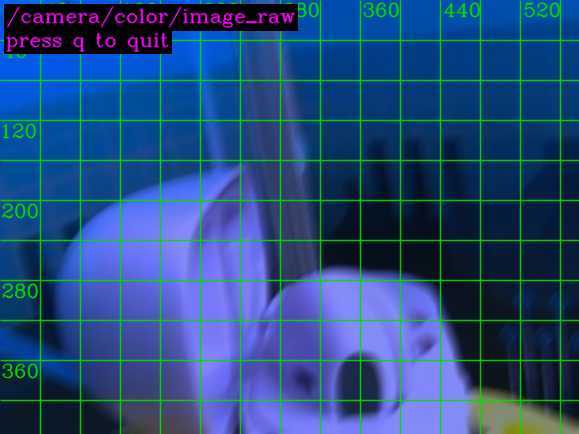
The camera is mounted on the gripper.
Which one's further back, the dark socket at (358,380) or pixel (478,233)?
Pixel (478,233).
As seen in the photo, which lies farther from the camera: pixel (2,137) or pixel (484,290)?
Pixel (484,290).
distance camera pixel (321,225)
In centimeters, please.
About 89.5 cm.
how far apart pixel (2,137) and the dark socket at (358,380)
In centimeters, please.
About 61.5 cm.
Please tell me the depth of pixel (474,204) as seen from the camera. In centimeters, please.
About 76.6 cm.
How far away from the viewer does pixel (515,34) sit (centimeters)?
About 68.5 cm.
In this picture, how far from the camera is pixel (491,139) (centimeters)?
About 73.2 cm.
